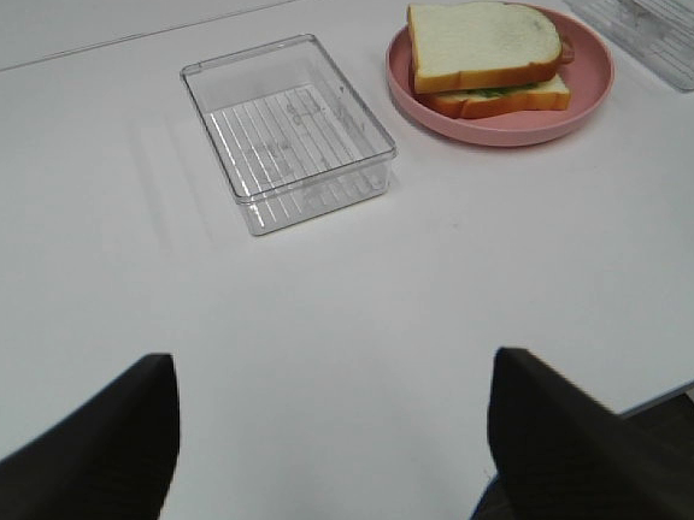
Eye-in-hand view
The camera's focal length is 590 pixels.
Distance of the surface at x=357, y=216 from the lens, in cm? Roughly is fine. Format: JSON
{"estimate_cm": 48}
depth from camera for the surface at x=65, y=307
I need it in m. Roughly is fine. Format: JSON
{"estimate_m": 0.44}
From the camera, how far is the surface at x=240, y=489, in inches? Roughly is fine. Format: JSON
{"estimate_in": 14}
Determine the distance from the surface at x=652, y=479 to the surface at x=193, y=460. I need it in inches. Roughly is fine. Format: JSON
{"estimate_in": 13}
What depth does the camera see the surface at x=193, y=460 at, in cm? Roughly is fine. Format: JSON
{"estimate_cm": 36}
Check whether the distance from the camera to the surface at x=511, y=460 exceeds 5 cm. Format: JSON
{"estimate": true}
